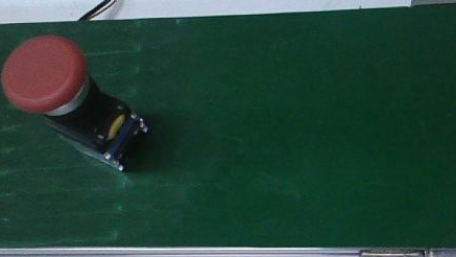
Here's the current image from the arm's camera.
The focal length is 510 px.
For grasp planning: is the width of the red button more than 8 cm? no
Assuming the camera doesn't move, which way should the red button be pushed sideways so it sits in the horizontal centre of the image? right
